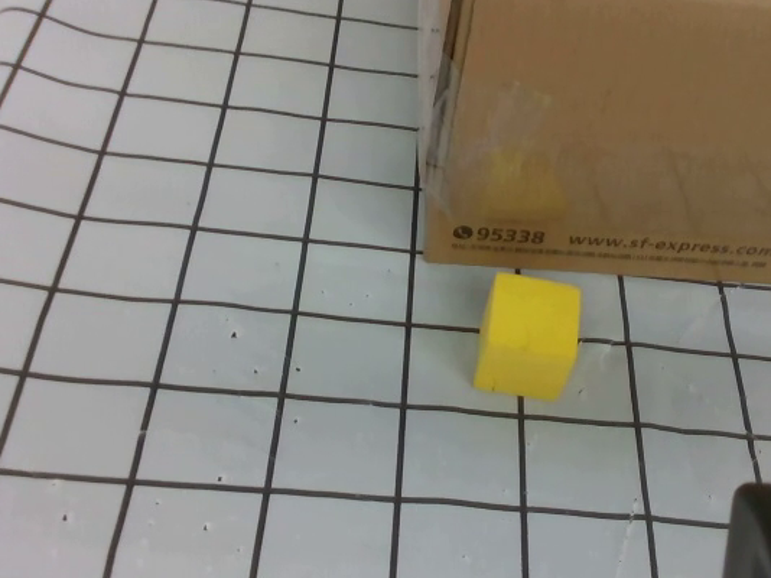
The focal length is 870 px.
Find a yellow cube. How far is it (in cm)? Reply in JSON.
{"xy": [529, 333], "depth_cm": 34.1}
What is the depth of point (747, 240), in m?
0.387
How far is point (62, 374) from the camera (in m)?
0.345
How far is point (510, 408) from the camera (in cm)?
36.4
